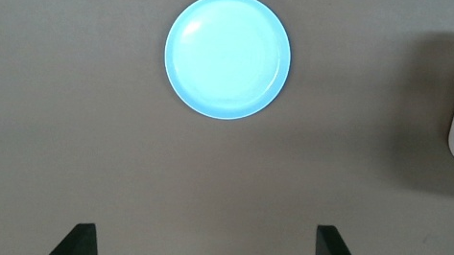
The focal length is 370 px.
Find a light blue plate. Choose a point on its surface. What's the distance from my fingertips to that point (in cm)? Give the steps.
Where the fingertips would meet: pixel (206, 246), depth ≈ 16.4 cm
Light blue plate: pixel (227, 49), depth ≈ 56.3 cm
Forward = object depth − fingertip depth = 56.3 − 16.4 = 39.9 cm
Right of the fingertips ≈ 0.8 cm
Down from the fingertips ≈ -14.8 cm
Distance = √(forward² + right² + down²) = √(39.9² + 0.8² + (-14.8)²) = 42.6 cm
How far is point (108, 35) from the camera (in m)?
0.564
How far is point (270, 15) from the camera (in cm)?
54.4
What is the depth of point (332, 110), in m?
0.585
